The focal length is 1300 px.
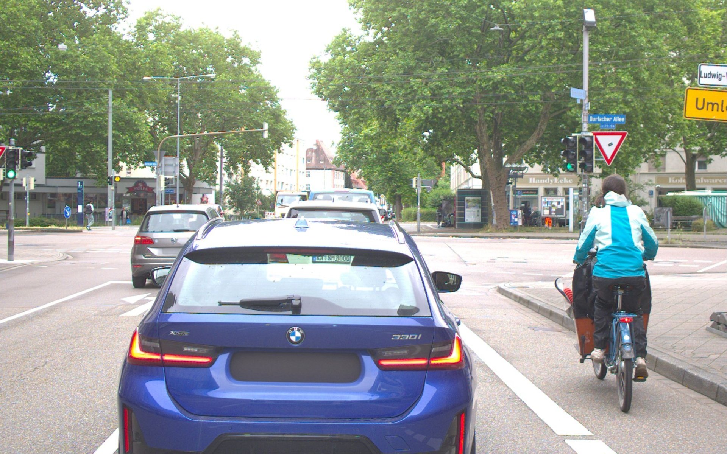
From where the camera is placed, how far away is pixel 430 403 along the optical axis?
5829mm

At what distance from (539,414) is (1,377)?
4.89m

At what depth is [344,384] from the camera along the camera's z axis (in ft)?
19.0

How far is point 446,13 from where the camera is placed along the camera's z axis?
71.3 metres

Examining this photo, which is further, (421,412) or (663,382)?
(663,382)

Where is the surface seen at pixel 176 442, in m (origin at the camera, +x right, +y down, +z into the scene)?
(-0.84, 0.99, 5.89)

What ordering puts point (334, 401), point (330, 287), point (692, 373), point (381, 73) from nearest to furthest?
point (334, 401) < point (330, 287) < point (692, 373) < point (381, 73)

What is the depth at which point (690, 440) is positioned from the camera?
8.79 meters

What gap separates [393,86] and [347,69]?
153 inches

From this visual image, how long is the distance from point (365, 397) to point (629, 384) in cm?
438

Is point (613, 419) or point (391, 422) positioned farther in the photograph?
point (613, 419)

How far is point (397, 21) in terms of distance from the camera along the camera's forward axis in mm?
77016

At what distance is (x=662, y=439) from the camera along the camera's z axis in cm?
888

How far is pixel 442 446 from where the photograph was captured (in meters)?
5.94

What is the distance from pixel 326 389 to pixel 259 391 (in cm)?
29

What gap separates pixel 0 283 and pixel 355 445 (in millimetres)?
21839

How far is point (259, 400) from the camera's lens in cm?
579

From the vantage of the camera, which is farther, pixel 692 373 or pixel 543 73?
pixel 543 73

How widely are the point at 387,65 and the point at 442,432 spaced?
65.9 m

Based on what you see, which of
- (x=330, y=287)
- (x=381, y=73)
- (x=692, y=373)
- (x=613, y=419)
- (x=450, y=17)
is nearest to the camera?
(x=330, y=287)

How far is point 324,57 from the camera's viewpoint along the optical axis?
7376cm

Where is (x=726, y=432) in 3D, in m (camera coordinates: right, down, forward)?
(2.55, 1.46, 9.05)

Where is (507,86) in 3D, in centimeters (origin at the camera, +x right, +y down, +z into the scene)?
(790, -731, 7008)
